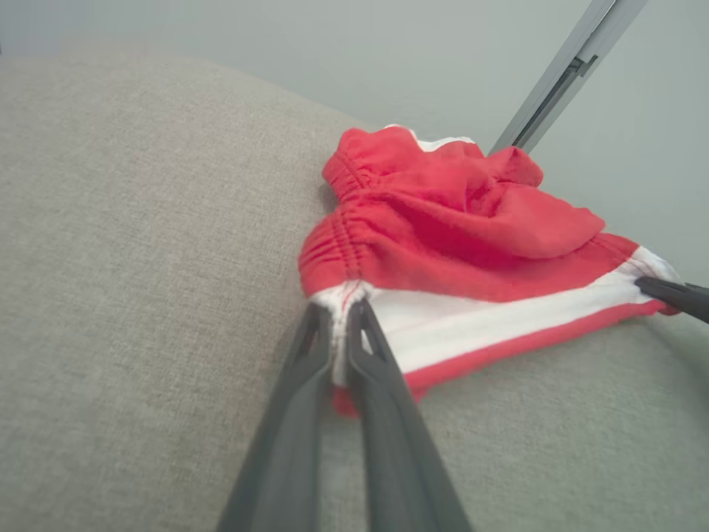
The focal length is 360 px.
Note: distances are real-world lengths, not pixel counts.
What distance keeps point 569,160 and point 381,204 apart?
683 millimetres

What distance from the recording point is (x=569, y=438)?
15.9cm

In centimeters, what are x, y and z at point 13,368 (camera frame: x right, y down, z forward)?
(-10.5, 3.1, 10.4)

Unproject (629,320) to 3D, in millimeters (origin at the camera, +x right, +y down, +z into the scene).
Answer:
(197, 39, 256)

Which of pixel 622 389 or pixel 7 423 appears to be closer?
pixel 7 423

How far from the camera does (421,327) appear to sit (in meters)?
0.145

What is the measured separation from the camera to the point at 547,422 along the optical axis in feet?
0.526

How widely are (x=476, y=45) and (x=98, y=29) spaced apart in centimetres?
63.8

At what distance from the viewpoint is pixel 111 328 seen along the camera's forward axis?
122mm

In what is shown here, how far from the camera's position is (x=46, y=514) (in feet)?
0.278

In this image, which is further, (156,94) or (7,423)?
(156,94)

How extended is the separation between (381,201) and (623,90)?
0.675m

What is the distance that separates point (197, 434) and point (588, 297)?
8.83 inches

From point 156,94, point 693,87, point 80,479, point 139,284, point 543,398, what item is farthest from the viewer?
point 693,87

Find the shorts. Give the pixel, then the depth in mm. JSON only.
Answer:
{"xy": [457, 236], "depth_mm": 176}

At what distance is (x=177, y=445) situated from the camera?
0.347 ft

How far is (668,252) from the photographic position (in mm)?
788

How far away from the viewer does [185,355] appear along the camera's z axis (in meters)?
0.125
